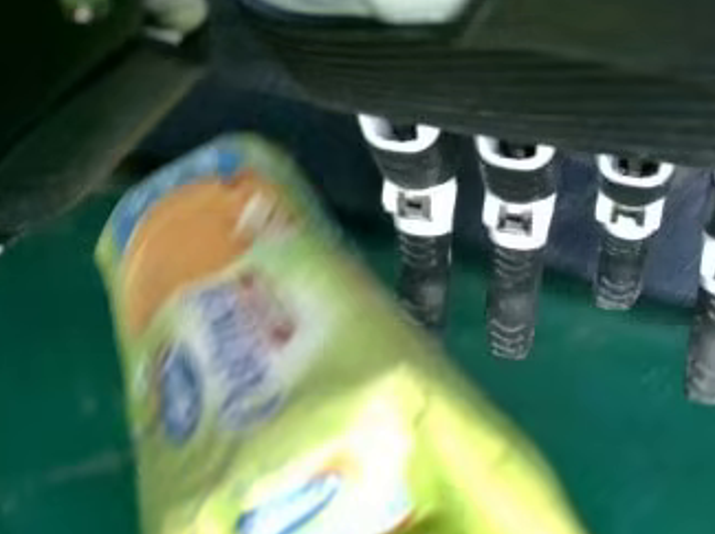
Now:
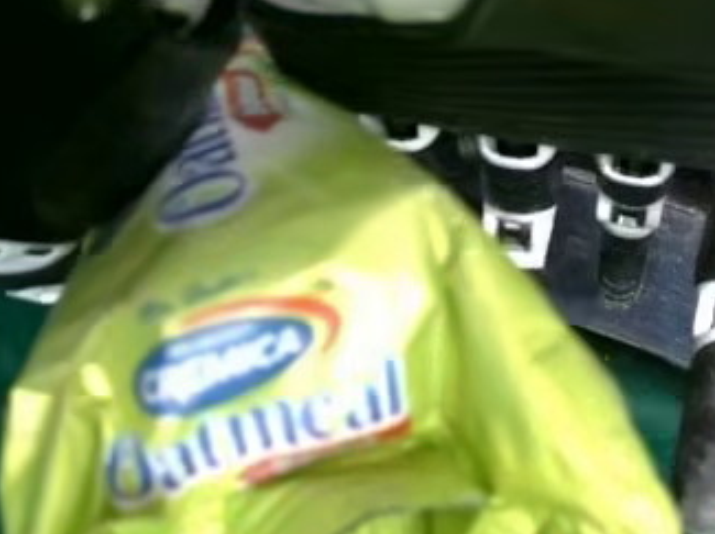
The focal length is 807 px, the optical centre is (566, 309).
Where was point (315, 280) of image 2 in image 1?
[337, 446]
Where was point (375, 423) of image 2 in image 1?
[390, 521]
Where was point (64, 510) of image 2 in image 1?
out of view
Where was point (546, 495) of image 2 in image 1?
out of view
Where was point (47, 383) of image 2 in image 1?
out of view
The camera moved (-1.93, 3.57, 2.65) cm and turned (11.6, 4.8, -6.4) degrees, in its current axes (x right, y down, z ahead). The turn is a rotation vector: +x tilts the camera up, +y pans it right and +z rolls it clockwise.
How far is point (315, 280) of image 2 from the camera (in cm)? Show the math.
Match in image 1: (337, 446)
Lens distortion: too large to triangulate
Depth ≈ 6.6 cm
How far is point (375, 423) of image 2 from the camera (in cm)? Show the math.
Match in image 1: (390, 521)
Lens distortion: too large to triangulate
Depth ≈ 6.8 cm
